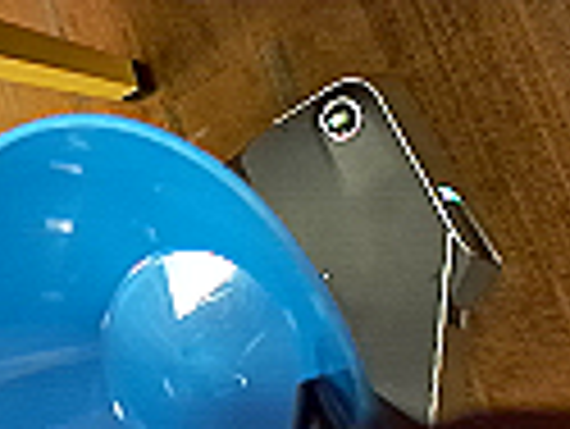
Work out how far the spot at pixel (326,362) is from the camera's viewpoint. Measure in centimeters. approximately 12.7cm
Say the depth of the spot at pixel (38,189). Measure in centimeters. approximately 14.8cm
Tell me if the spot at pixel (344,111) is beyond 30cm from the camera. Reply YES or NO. YES
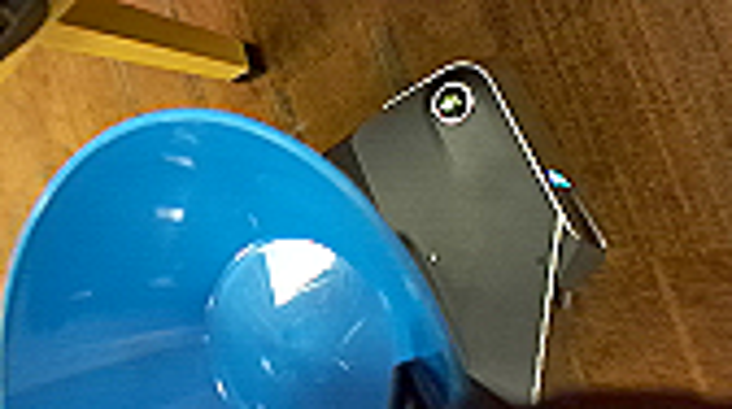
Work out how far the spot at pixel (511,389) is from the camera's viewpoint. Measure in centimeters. approximately 50.2cm
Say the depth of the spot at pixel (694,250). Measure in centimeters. approximately 64.6cm
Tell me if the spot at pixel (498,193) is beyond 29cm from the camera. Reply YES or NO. YES
